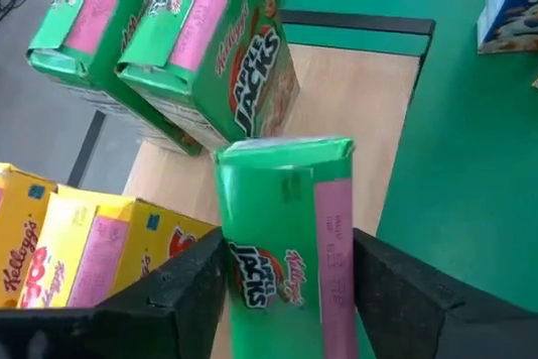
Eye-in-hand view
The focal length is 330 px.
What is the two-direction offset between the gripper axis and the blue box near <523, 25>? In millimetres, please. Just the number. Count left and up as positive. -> (-246, 93)
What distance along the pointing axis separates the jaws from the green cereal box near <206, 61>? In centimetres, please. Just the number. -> 4.0
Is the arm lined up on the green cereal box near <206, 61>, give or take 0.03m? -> no
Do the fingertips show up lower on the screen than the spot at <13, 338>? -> no
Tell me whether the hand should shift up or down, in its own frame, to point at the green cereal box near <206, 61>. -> up
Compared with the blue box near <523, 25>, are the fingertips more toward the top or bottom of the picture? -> bottom
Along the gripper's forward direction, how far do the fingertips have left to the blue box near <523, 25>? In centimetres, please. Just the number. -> 25.0
